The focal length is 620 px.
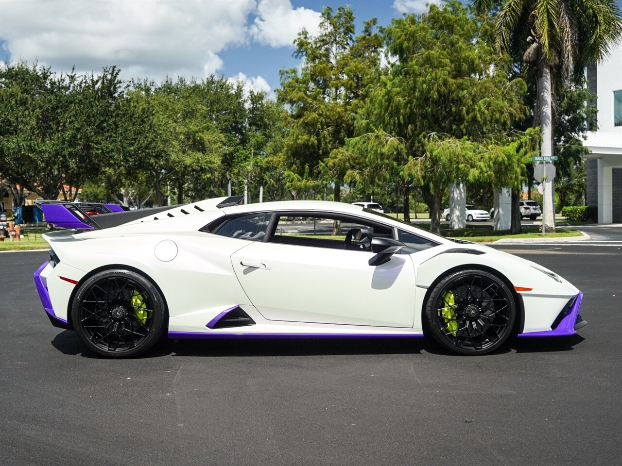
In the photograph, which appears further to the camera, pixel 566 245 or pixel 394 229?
pixel 566 245

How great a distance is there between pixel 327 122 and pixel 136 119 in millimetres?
10460

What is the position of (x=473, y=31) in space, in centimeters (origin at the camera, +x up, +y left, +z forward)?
(794, -639, 2455)

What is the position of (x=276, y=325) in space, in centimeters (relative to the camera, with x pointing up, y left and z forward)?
(-77, 28, 518)

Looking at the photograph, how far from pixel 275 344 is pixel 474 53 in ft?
67.4

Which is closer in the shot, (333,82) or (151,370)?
(151,370)

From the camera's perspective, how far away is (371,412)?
3.92 meters

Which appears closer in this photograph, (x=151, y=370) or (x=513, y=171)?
(x=151, y=370)

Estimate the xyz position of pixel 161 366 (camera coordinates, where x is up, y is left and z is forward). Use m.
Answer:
(-1.09, 1.21, 5.06)

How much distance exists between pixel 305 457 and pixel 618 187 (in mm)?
40733

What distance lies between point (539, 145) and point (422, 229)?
22303mm

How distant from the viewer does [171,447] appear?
3373 mm

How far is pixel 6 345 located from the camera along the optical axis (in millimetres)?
5746

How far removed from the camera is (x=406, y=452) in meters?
3.28

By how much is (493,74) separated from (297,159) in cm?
1100

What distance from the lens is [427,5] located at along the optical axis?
80.7ft

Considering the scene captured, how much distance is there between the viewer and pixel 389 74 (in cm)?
2481

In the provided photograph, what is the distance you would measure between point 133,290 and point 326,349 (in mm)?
1765

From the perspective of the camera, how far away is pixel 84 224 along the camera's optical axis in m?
6.41

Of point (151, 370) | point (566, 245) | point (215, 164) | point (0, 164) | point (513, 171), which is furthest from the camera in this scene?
point (215, 164)

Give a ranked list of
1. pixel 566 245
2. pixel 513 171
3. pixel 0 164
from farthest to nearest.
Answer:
pixel 0 164 → pixel 513 171 → pixel 566 245

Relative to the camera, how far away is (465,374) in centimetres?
471

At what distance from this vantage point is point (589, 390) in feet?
14.1
